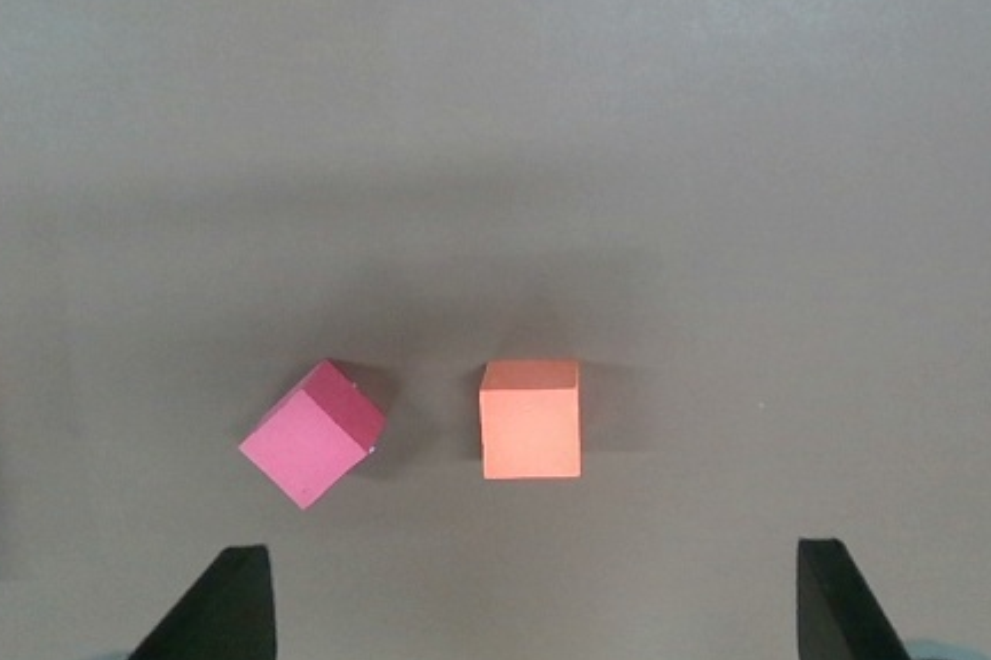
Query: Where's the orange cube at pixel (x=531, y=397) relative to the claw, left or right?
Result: Left.
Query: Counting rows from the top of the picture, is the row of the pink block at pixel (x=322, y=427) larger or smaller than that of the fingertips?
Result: Smaller.
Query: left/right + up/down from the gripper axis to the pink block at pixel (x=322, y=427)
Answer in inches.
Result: Left: 6.2 in and down: 4.2 in.
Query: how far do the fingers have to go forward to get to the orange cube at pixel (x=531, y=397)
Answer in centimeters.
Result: 38.4 cm.
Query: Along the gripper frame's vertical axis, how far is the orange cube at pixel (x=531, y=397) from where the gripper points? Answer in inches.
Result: Down: 3.4 in.
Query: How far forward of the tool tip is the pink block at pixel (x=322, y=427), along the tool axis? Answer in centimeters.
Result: 38.3 cm.
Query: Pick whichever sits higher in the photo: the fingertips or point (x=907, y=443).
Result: Point (x=907, y=443).
